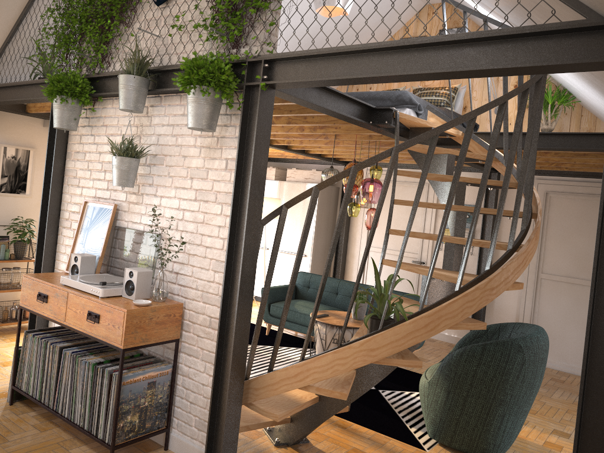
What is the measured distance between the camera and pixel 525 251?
322 centimetres

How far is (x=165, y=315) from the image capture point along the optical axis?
3283mm

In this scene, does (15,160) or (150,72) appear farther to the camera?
(15,160)

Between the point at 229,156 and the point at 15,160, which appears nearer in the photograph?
the point at 229,156

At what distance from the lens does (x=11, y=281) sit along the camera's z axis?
5.68 metres

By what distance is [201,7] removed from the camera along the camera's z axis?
138 inches

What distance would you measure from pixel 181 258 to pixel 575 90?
4295 mm

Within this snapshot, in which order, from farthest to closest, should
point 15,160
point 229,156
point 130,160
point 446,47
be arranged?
1. point 15,160
2. point 130,160
3. point 229,156
4. point 446,47

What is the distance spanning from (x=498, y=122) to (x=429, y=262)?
14.8 ft

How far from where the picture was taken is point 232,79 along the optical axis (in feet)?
10.3

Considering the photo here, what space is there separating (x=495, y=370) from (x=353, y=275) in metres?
4.58

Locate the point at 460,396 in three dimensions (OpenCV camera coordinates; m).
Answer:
(1.12, 1.36, 3.70)

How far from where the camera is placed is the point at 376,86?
26.4ft

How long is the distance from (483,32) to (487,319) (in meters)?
5.36

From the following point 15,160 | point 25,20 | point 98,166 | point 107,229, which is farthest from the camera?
point 15,160

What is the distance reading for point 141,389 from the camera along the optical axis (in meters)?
3.21

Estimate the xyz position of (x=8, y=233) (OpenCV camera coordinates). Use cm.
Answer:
(-331, 33, 589)

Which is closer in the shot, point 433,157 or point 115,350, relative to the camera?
point 115,350

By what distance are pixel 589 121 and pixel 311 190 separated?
4.75m

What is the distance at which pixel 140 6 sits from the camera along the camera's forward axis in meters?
3.91

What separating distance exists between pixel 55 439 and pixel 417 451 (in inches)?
97.5

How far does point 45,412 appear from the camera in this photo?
3.75m

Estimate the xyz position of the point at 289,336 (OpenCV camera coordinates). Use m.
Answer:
(-0.16, 1.66, 6.58)
